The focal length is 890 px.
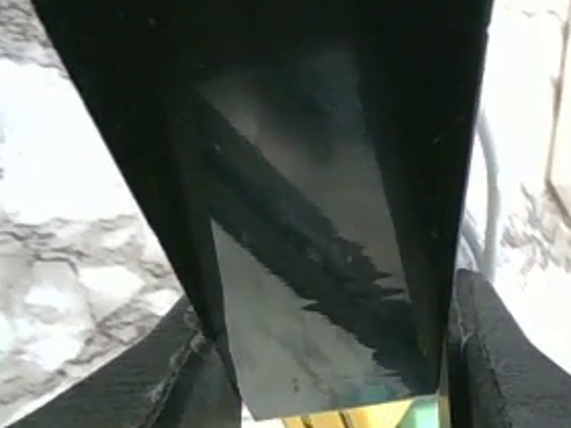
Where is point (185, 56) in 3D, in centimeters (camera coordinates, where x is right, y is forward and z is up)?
(-0.7, 6.9, 1.2)

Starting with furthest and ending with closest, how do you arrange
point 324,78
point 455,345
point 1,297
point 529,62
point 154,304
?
point 529,62 > point 154,304 > point 1,297 > point 455,345 > point 324,78

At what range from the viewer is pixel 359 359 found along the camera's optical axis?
128 millimetres

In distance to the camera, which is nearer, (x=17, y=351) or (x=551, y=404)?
(x=551, y=404)

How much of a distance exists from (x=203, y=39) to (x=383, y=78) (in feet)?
0.048

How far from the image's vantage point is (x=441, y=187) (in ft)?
0.282

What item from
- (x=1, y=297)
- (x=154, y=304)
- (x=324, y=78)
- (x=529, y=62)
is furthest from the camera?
(x=529, y=62)

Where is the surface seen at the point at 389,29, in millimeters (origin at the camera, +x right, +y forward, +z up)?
(8, 66, 14)

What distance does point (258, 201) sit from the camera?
88mm

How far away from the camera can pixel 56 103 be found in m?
0.246

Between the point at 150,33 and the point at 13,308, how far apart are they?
0.182 m

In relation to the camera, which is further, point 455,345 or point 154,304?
point 154,304

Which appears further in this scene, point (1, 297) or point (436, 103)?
point (1, 297)

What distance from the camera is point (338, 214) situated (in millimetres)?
91

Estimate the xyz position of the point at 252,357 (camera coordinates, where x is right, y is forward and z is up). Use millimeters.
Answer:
(-4, 127, -20)

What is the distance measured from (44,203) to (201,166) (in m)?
0.169

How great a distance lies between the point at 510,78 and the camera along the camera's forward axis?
529 mm

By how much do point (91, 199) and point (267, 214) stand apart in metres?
0.173

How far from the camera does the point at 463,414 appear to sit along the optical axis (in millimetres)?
100

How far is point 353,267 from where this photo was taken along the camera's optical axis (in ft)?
0.335

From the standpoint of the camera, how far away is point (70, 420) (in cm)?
8.7

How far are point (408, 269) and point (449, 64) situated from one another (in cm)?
3.9
